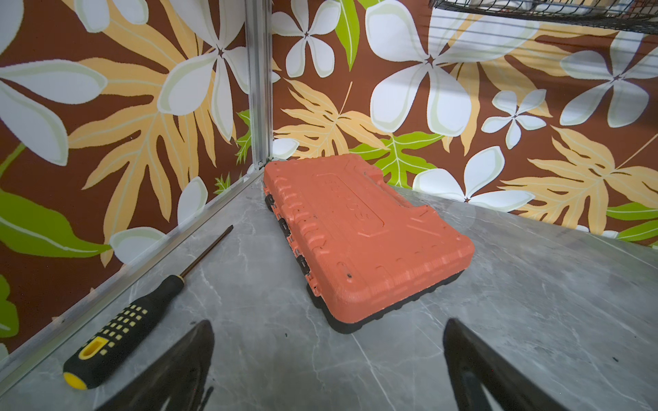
Q1. How distant is the orange tool case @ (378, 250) from the gripper fingertips? Reply in plain English.
A1. My estimate: 156 millimetres.

Q2. In the wrist camera, up or down from the end effector centerline, how far is the black-and-yellow screwdriver? Reply in plain English.
A2. Offset is 81 millimetres down.

Q3. To get my fingers lined up with the black-and-yellow screwdriver, which way and how far do I move sideways? Reply in plain English.
A3. Roughly 166 millimetres left for the black-and-yellow screwdriver.

Q4. how far ahead of the gripper tips is the black-and-yellow screwdriver along its axis
Reply in plain English.
A4. 40 millimetres from the fingertips.

